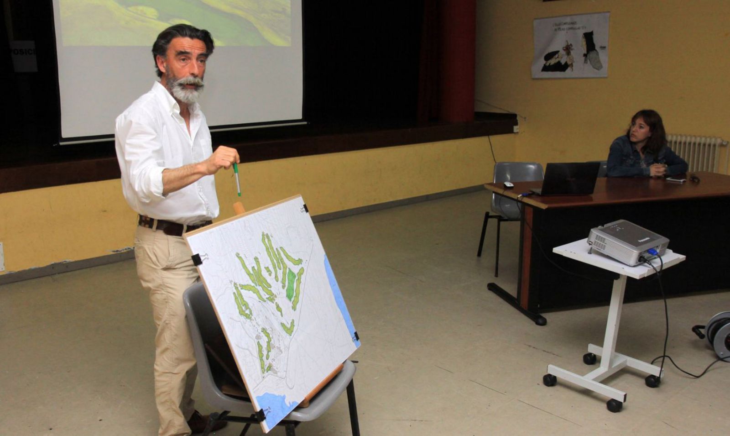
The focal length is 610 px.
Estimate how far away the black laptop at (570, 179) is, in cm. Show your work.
Endpoints: (543, 179), (597, 179)
Physical span ≈ 29.9 cm
Span in the image = 597 - 543 = 54 px
Distance from the camera = focal length * physical span / span in the image = 610 * 29.9 / 54 = 337.8 cm
